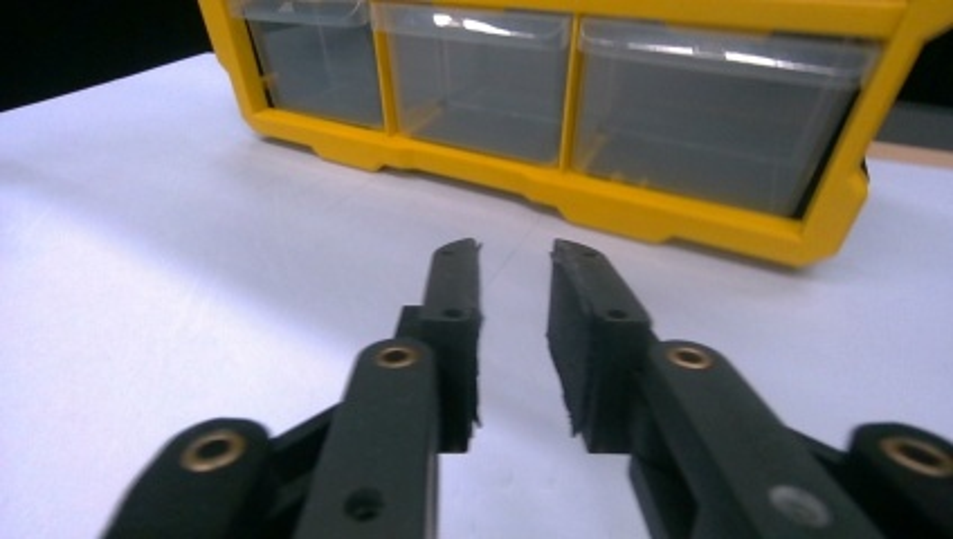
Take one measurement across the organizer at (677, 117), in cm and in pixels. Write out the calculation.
Actual span ≈ 36.9 cm
Opposite edges: (259, 132), (875, 132)
Apparent span = 875 - 259 = 616 px
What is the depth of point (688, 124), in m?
0.230
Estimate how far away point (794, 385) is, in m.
0.187
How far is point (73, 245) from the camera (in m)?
0.274
